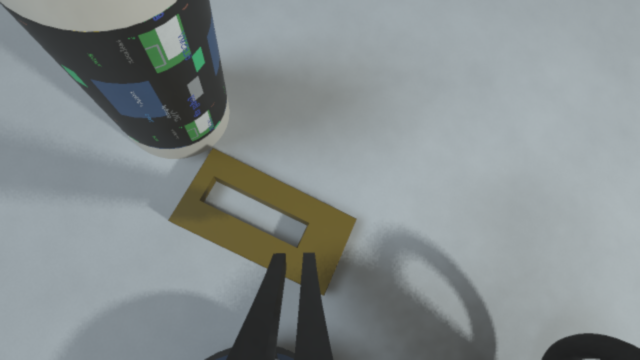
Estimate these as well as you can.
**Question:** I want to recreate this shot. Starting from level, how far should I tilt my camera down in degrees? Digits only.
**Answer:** 72

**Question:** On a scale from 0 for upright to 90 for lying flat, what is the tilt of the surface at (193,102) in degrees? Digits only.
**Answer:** 0

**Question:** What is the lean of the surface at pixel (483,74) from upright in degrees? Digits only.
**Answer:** 90

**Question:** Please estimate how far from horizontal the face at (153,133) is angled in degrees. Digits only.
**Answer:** 90

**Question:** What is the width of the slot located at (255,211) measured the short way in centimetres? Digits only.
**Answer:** 1.4

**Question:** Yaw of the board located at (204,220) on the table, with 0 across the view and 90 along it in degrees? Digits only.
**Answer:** 25

